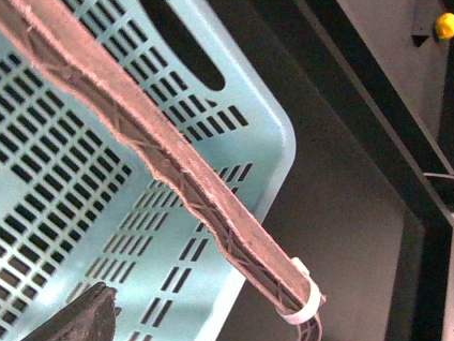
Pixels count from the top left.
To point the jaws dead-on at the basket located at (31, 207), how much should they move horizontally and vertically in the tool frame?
21.2cm to the left, 13.3cm down.

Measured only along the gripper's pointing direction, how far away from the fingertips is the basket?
27.1cm.

